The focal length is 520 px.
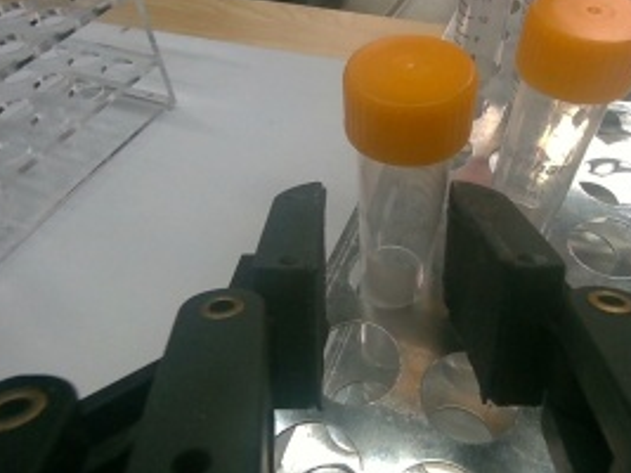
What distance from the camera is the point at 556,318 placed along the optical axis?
0.236ft

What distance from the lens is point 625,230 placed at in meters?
0.12

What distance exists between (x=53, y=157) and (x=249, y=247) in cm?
12.0

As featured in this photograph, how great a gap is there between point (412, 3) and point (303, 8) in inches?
63.77

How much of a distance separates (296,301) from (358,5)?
1.98m

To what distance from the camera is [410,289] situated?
0.11 m

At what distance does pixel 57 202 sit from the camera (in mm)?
254

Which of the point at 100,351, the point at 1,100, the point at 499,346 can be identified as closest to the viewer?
the point at 499,346

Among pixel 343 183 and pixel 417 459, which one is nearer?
pixel 417 459

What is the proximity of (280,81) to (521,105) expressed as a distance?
0.23m

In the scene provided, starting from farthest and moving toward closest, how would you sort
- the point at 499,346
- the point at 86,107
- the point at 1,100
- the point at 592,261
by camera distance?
the point at 86,107
the point at 1,100
the point at 592,261
the point at 499,346

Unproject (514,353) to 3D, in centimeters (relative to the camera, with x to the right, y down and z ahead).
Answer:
(2.9, 1.7, 7.4)

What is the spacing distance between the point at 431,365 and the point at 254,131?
0.20m

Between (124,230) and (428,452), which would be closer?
(428,452)

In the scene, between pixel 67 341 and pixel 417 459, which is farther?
pixel 67 341

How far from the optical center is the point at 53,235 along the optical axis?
244mm

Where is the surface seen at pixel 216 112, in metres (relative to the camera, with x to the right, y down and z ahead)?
(-0.056, -0.071, 0.296)

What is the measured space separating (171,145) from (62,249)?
0.08 m

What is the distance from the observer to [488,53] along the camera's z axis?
16.4cm

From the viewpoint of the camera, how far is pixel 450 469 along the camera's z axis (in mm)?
90

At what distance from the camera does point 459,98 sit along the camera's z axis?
0.244 ft

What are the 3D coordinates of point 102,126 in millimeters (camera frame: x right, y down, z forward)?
(-116, -60, 289)

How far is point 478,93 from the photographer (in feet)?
0.53
